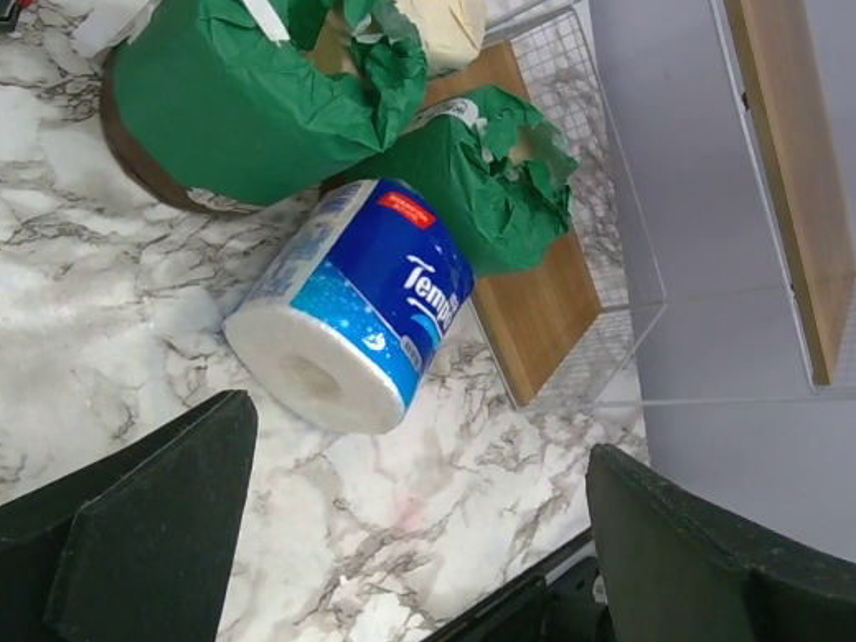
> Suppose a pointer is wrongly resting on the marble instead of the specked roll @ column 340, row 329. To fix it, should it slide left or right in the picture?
right
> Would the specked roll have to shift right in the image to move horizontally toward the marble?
no
